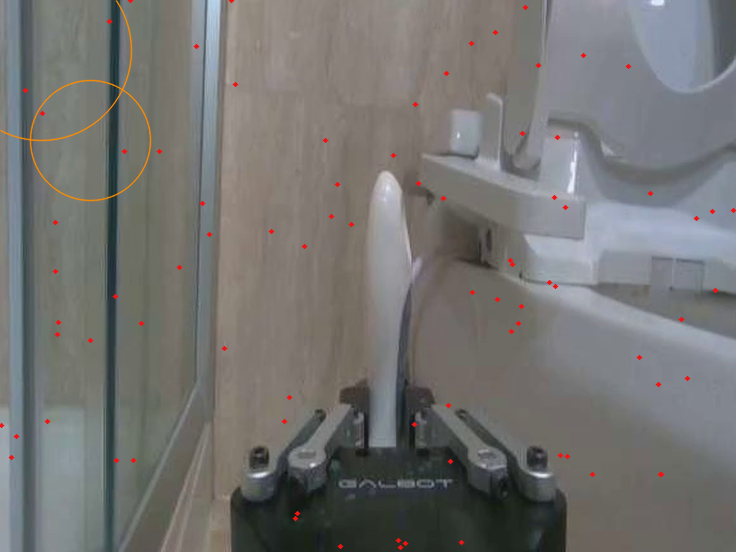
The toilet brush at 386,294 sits 0.17m from the camera.
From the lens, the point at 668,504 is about 0.30m away.
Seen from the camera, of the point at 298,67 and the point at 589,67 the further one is the point at 298,67.
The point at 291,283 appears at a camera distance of 0.81m.
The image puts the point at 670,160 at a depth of 0.52m.
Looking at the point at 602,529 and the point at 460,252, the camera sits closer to the point at 602,529.
